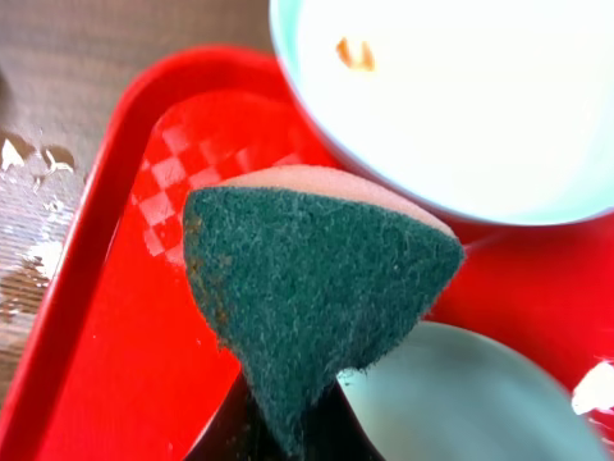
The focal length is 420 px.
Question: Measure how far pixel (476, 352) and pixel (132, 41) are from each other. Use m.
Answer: approximately 0.22m

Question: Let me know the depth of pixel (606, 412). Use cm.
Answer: approximately 19cm

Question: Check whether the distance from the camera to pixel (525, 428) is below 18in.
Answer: yes

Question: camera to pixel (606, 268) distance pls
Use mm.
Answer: approximately 209mm

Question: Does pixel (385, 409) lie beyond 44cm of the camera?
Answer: no

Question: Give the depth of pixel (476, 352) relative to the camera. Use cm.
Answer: approximately 19cm

